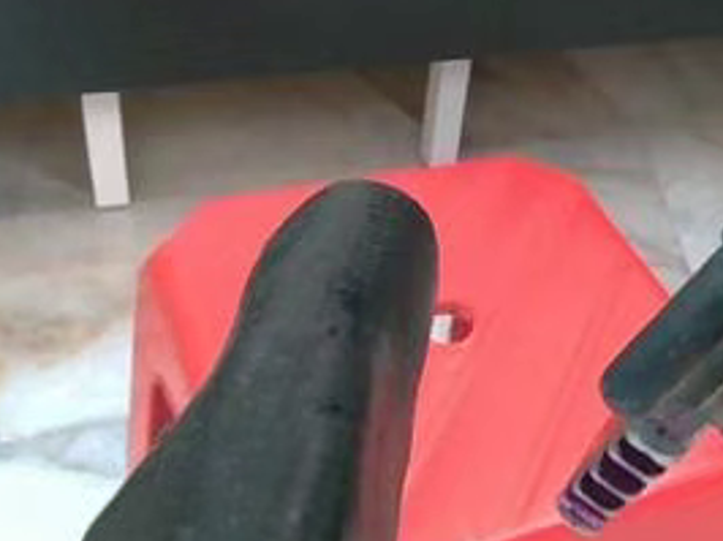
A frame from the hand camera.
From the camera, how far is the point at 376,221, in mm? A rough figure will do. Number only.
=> 92
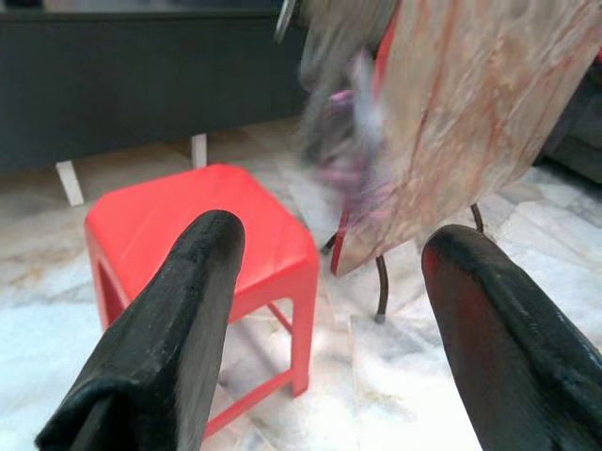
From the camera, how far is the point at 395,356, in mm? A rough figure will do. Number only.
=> 977
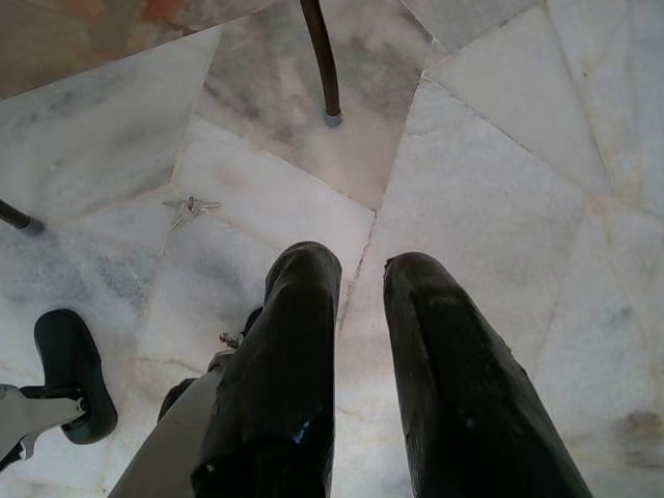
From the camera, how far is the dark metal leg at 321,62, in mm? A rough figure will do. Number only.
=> 543
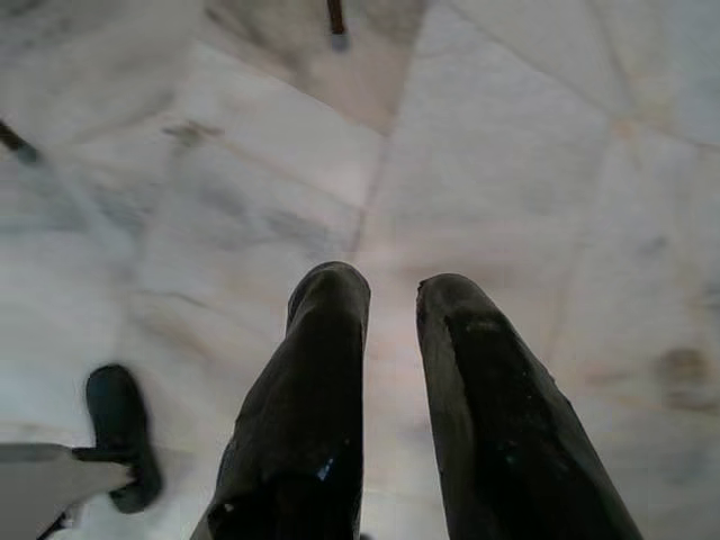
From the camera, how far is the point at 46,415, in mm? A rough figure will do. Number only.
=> 638
